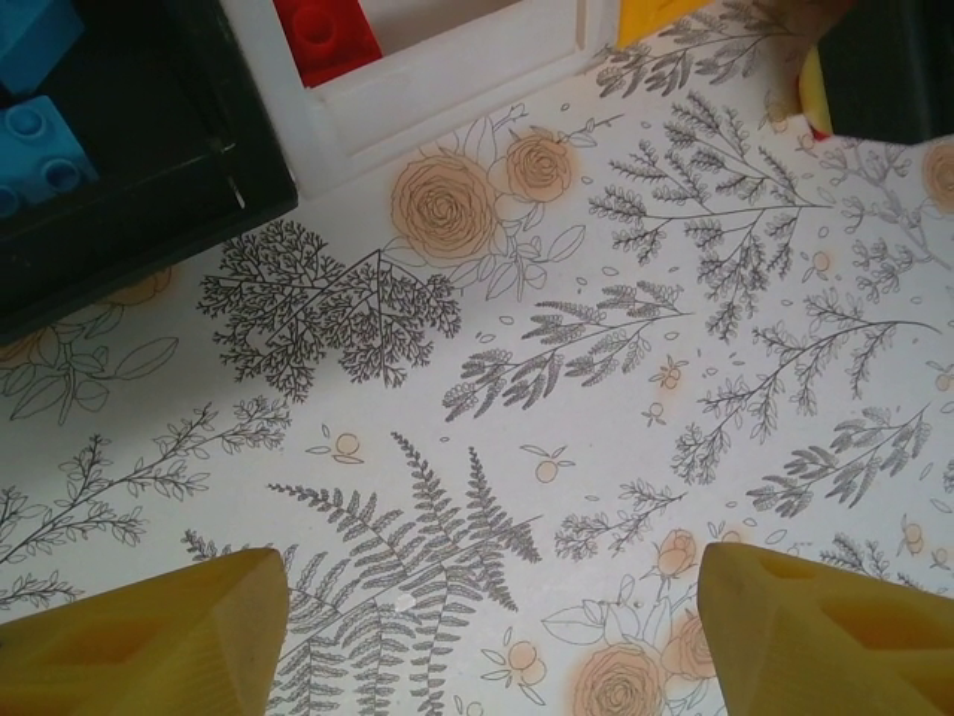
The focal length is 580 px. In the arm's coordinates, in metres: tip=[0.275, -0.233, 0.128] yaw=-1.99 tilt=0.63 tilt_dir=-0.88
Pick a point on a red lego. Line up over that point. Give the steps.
Red lego: at (333, 44)
Going straight down, the gripper lands at: (392, 491)
Gap right in the image ≈ -0.022 m
Gap up in the image ≈ 0.141 m
Image right, in the arm's axes = (cos(yaw), sin(yaw)) = (cos(-1.99), sin(-1.99)) = (-0.407, -0.913)
Image up, in the arm's axes = (-sin(yaw), cos(yaw)) = (0.913, -0.407)
Move = gap right × image right + gap up × image up = -0.022 × (-0.407, -0.913) + 0.141 × (0.913, -0.407) = (0.138, -0.037) m
Goal = tip + move = (0.275, -0.233) + (0.138, -0.037) = (0.413, -0.270) m
Distance to move = √(0.138² + (-0.037)²) = 0.143 m
Lined up before the move (within 0.02 m)? 0.143 ≥ 0.02, so no
